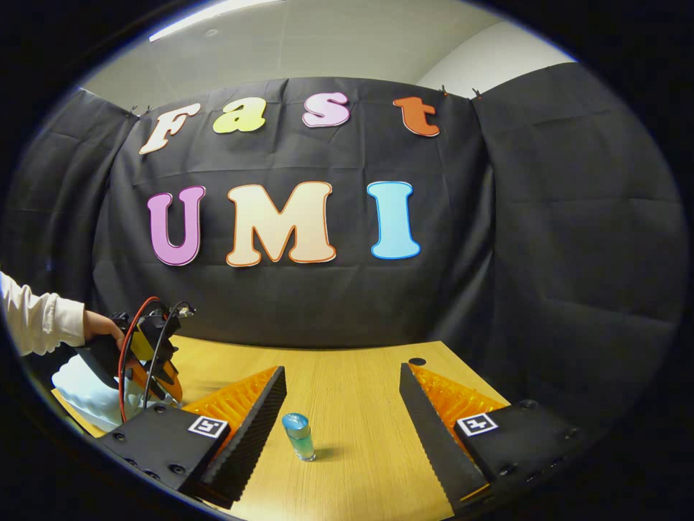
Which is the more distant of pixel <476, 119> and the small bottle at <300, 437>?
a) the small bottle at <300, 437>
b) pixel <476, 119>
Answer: b) pixel <476, 119>
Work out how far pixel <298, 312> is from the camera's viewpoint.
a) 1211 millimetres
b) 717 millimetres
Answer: b) 717 millimetres
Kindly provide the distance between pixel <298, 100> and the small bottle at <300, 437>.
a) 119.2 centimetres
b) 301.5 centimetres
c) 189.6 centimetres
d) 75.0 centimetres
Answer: a) 119.2 centimetres
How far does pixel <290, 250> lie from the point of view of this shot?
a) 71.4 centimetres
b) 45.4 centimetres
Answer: a) 71.4 centimetres
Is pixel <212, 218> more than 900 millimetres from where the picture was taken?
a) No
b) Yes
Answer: a) No
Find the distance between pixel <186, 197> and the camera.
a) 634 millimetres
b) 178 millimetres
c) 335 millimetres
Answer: a) 634 millimetres
